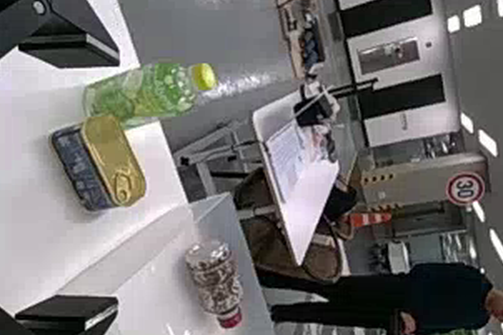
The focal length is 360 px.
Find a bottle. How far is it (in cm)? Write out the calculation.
Pixel: (150, 94)
Edge pixels: (85, 110), (215, 76)
Span in pixels = √((215 − 85)² + (110 − 76)²) = 134 px
True span ≈ 15.7 cm
Distance from the camera = focal length × true span ÷ span in pixels = 360 × 15.7 ÷ 134 = 42.2 cm
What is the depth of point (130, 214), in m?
0.456
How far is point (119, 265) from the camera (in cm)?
35.9
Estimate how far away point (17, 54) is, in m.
0.350
